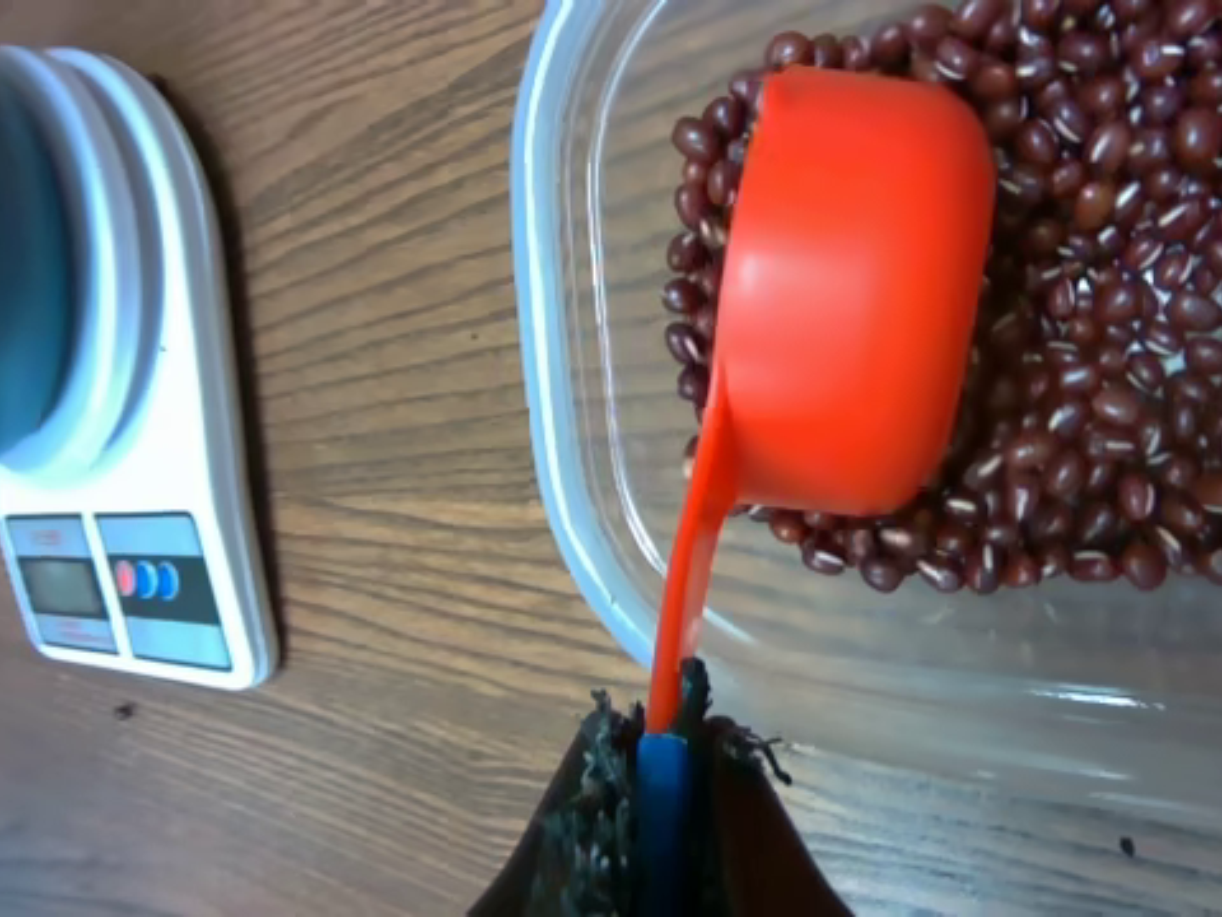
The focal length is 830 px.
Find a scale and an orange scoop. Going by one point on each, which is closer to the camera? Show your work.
Scale: at (118, 487), depth ≈ 28.2 cm
Orange scoop: at (864, 199), depth ≈ 10.2 cm
Depths: 10.2 < 28.2
Answer: orange scoop
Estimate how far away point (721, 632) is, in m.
0.193
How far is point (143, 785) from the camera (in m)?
0.336
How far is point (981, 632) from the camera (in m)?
0.163
